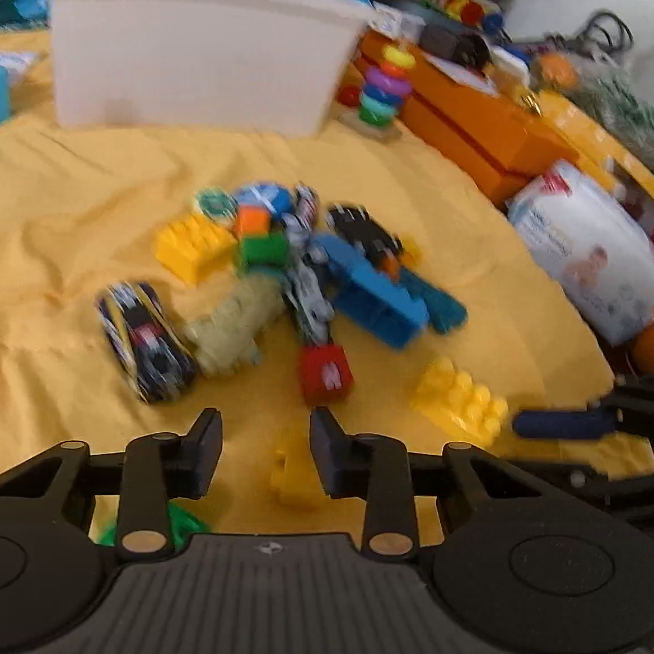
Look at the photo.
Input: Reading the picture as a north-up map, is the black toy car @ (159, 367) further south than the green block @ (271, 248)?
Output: Yes.
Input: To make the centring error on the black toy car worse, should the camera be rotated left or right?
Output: Right.
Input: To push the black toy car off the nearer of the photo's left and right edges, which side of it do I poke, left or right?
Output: Right.
